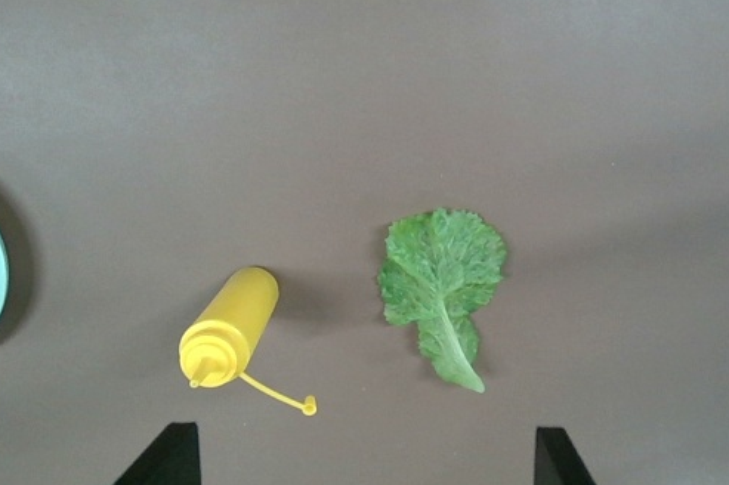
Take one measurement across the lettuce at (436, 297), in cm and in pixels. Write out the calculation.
Actual size ≈ 13.8 cm
Edge pixels: (427, 357), (451, 211)
Size in pixels = √((451 - 427)² + (357 - 211)²) = 148 px
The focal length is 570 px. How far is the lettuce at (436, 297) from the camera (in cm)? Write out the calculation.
Depth = focal length · actual size / size in pixels = 570 · 13.8 / 148 = 53.1 cm
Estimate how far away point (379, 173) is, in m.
0.507
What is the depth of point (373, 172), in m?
0.507
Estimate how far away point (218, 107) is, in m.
0.484
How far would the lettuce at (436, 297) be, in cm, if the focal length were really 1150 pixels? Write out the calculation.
Depth = focal length · actual size / size in pixels = 1150 · 13.8 / 148 = 107.2 cm
